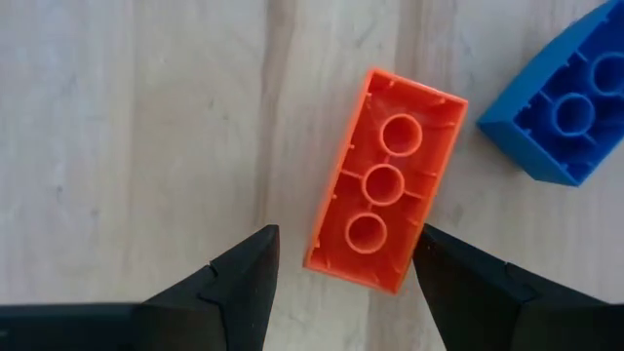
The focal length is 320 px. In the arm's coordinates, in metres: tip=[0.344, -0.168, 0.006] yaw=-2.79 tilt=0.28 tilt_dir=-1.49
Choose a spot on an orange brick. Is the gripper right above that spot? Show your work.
Orange brick: at (386, 179)
Where the gripper would land: (343, 233)
Offset right in the picture: about 0.012 m
Offset up in the picture: about 0.020 m
Picture right, in the arm's axes = (cos(yaw), sin(yaw)) = (cos(-2.79), sin(-2.79)) = (-0.939, -0.344)
Picture up, in the arm's axes = (-sin(yaw), cos(yaw)) = (0.344, -0.939)
Move = offset right * picture right + offset up * picture up = 0.012 * (-0.939, -0.344) + 0.020 * (0.344, -0.939) = (-0.004, -0.023) m
New position = tip + move = (0.344, -0.168) + (-0.004, -0.023) = (0.340, -0.191) m
Length of the move = sqrt((-0.004)^2 + (-0.023)^2) = 0.023 m
Lined up (within 0.02 m)? 0.023 >= 0.02, so no
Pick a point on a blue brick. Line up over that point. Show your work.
Blue brick: at (556, 99)
Where the gripper would land: (343, 233)
Offset right in the picture: about 0.062 m
Offset up in the picture: about 0.044 m
Picture right, in the arm's axes = (cos(yaw), sin(yaw)) = (cos(-2.79), sin(-2.79)) = (-0.939, -0.344)
Picture up, in the arm's axes = (-sin(yaw), cos(yaw)) = (0.344, -0.939)
Move = offset right * picture right + offset up * picture up = 0.062 * (-0.939, -0.344) + 0.044 * (0.344, -0.939) = (-0.043, -0.063) m
New position = tip + move = (0.344, -0.168) + (-0.043, -0.063) = (0.301, -0.231) m
Length of the move = sqrt((-0.043)^2 + (-0.063)^2) = 0.076 m
Lined up before the move (within 0.02 m)? 0.076 >= 0.02, so no
